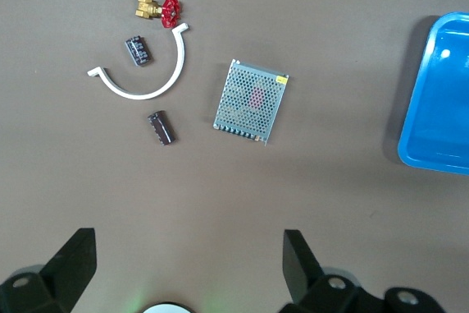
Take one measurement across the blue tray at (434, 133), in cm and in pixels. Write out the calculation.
Actual size ~ 24.6 cm
Edges: (433, 25), (433, 169)
Size in pixels = 169 - 25 = 144 px
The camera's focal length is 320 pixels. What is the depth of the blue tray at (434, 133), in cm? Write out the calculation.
Distance = focal length * actual size / size in pixels = 320 * 24.6 / 144 = 54.7 cm
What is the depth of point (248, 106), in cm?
55.3
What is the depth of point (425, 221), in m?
0.613
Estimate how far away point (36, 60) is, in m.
0.596
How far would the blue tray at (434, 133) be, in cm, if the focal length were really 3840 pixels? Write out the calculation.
Distance = focal length * actual size / size in pixels = 3840 * 24.6 / 144 = 656.0 cm
